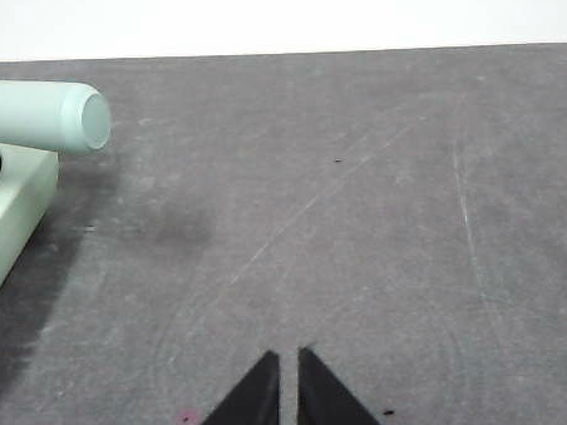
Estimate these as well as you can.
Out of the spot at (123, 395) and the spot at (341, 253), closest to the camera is the spot at (123, 395).
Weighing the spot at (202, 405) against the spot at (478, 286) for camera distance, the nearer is the spot at (202, 405).
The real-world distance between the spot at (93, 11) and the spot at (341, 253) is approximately 48.7 cm.
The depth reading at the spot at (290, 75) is 63.6 cm.
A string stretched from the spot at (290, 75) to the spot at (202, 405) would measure 45.3 cm.
